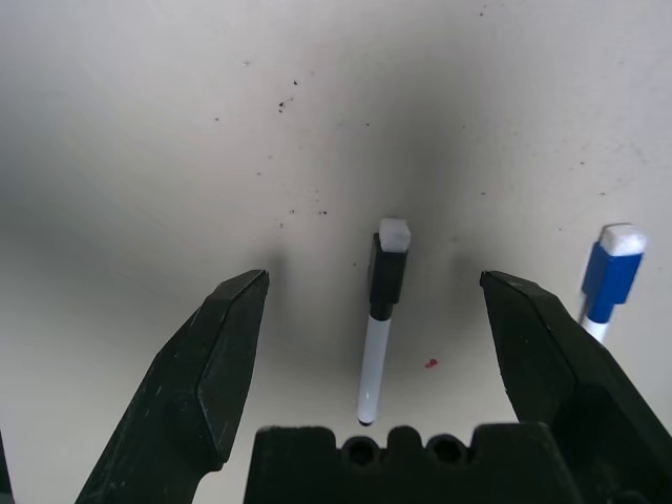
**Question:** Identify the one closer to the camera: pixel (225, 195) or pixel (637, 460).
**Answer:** Of pixel (225, 195) and pixel (637, 460), the lower depth value goes to pixel (637, 460).

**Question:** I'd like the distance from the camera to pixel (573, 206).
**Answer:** From the lens, pixel (573, 206) is about 14.4 centimeters away.

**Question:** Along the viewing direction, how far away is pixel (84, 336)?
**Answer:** Pixel (84, 336) has a depth from the camera of 17.1 centimeters.

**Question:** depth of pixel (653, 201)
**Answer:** The z-distance from the camera to pixel (653, 201) is 14.3 centimeters.

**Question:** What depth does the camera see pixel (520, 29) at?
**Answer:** Pixel (520, 29) has a depth from the camera of 11.4 centimeters.

